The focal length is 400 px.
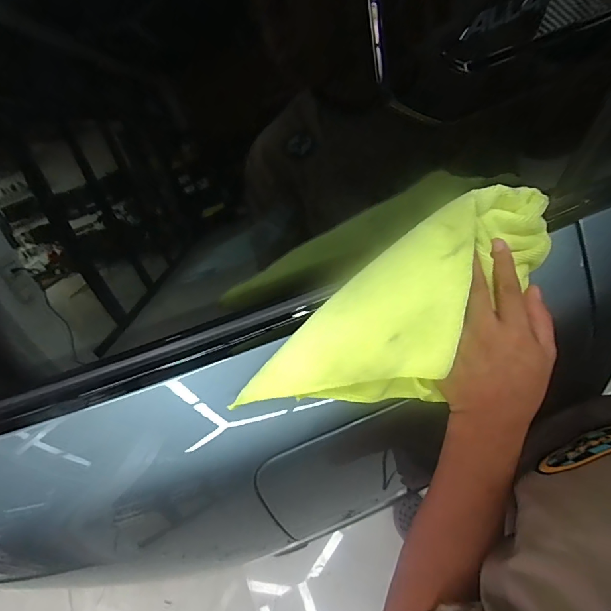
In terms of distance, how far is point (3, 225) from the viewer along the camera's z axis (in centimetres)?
126.1

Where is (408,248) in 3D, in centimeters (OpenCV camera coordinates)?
(8.7, -4.8, 33.3)

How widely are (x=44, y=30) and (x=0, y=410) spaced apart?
1303mm

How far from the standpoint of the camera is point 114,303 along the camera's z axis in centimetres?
154.6

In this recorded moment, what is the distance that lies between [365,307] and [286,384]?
0.093 metres

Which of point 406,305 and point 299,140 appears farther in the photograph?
point 299,140

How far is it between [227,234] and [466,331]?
164.2 cm

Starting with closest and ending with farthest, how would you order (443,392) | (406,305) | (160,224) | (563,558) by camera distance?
(563,558), (406,305), (443,392), (160,224)

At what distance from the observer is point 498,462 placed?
328 millimetres

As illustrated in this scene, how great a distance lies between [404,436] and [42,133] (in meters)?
1.416

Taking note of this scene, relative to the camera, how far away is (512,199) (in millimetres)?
340

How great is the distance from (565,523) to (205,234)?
1.776 metres

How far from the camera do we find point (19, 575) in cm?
43.8

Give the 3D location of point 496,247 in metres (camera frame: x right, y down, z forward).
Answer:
(0.163, -0.049, 0.337)

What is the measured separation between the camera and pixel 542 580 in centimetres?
21.0

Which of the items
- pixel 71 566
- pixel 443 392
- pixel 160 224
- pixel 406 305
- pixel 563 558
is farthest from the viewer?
pixel 160 224

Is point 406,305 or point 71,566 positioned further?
point 71,566

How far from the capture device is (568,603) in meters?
0.190

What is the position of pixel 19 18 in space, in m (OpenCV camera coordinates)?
(-0.810, -0.812, 1.121)

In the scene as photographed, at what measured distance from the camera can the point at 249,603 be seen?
1.265m

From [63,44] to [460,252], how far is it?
4.755 ft

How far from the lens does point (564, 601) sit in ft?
0.631

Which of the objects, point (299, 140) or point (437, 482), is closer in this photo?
point (437, 482)
